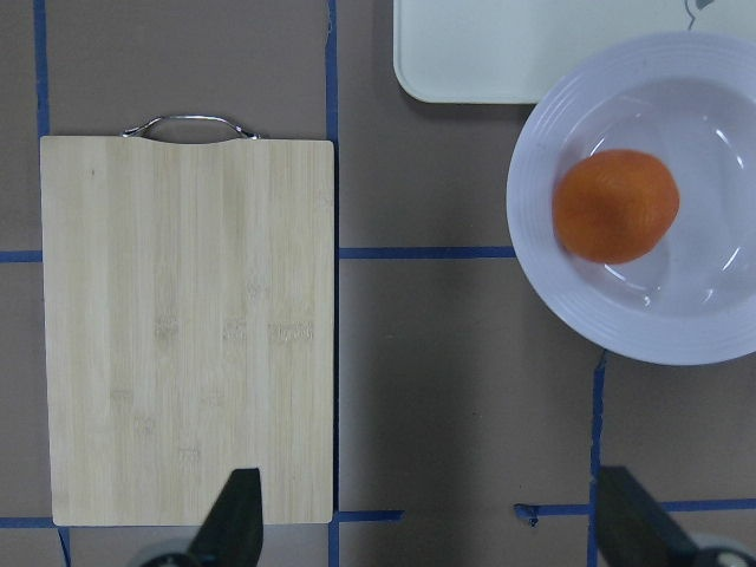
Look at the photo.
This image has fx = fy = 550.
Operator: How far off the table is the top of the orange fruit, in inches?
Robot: Its top is 3.5 in up.
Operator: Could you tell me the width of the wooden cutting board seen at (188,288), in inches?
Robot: Best guess: 9.3 in.
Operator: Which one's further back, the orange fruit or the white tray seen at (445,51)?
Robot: The white tray lies farther out.
